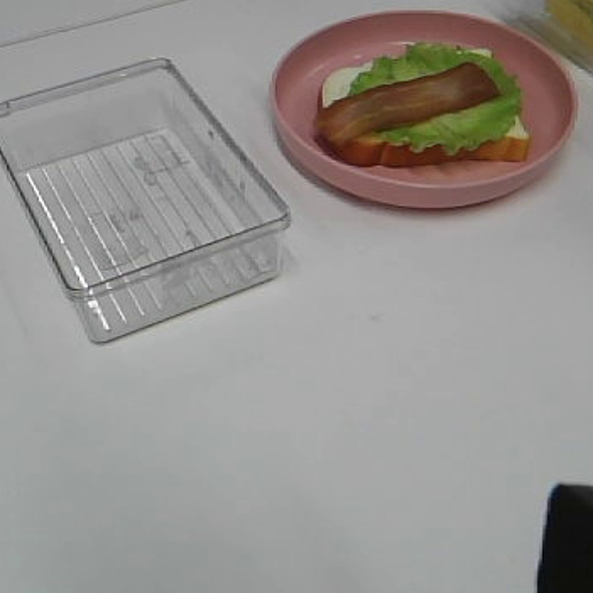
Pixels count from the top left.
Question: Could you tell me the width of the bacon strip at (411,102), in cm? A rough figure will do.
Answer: approx. 3 centimeters

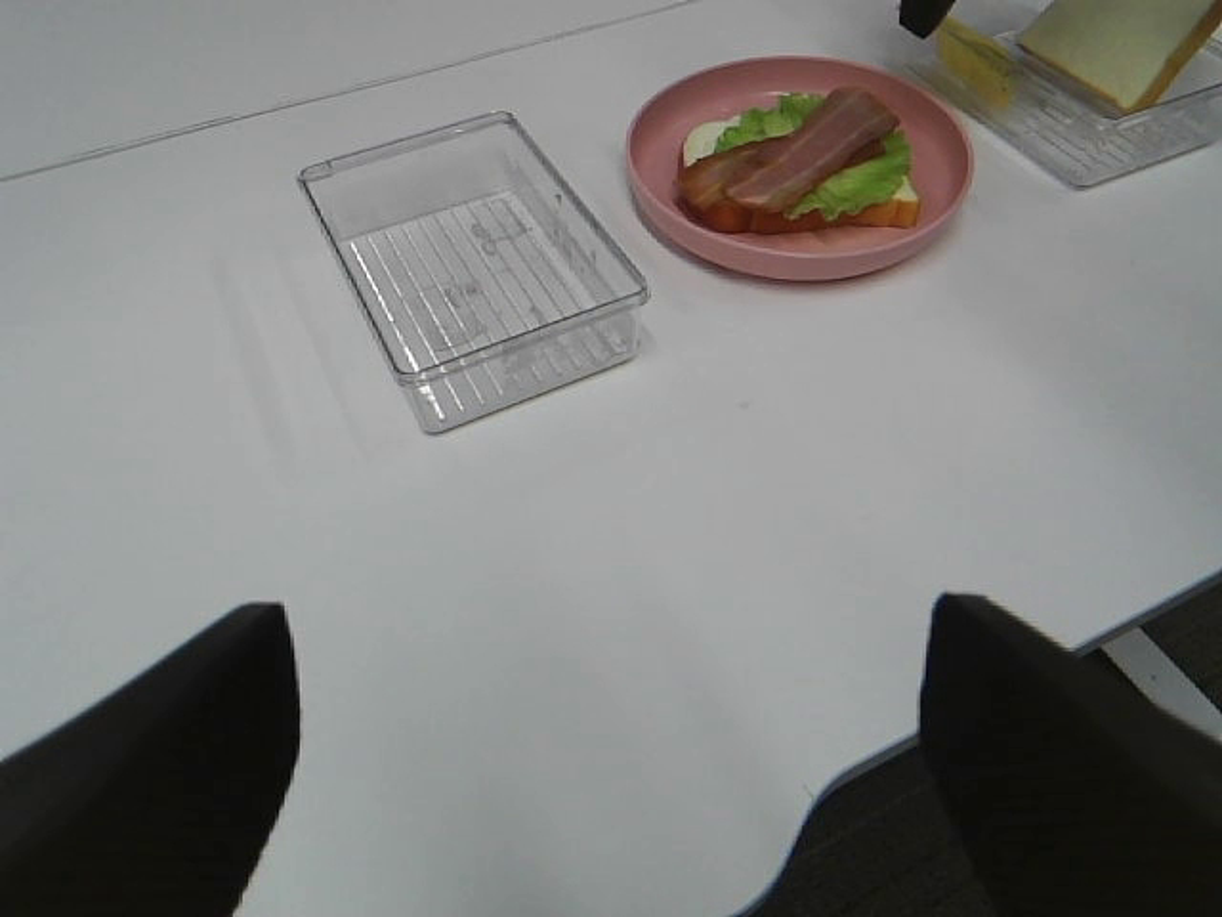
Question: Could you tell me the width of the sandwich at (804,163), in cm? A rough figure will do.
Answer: approx. 14 centimeters

